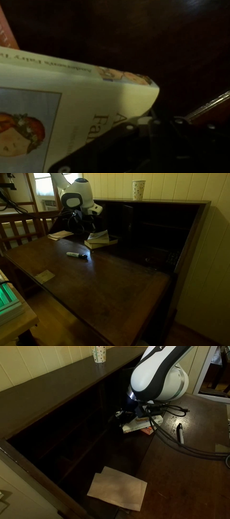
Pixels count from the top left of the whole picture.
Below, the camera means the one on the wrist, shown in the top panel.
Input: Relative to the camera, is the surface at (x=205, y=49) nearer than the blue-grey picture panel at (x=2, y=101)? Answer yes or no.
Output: no
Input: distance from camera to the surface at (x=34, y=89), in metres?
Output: Its depth is about 0.108 metres.
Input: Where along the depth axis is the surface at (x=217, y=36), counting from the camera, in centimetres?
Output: 18.7 centimetres from the camera.
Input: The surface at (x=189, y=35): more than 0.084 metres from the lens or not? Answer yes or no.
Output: yes
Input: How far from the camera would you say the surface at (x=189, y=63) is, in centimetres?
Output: About 19.3 centimetres.
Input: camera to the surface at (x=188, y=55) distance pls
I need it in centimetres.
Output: 18.8 centimetres.
